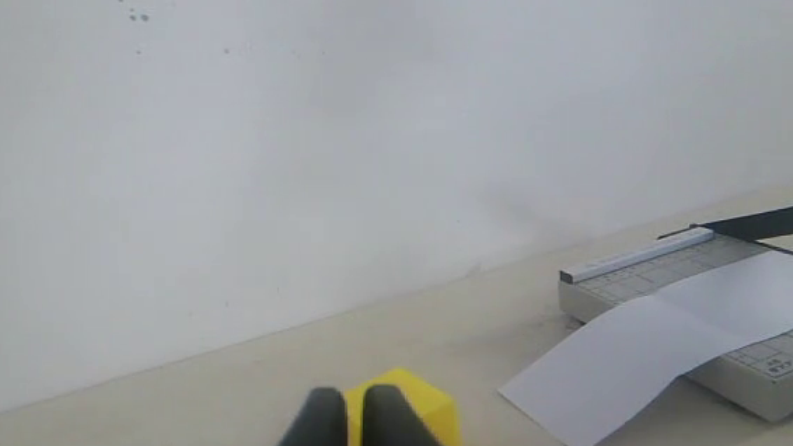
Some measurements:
State the lateral offset of the grey cutter board at (x=758, y=376) with respect to the gripper tips.
Answer: right 276 mm
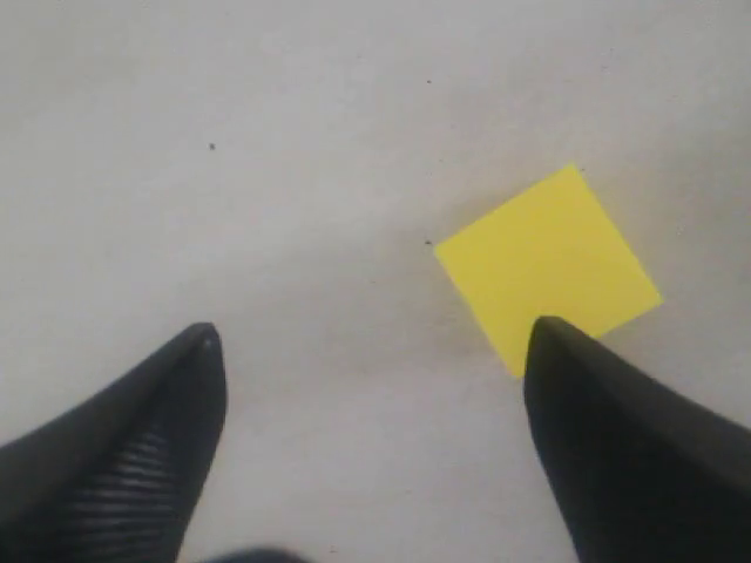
State the lateral offset of the paper at (x=546, y=255) with respect to the gripper tips.
Answer: right 70 mm
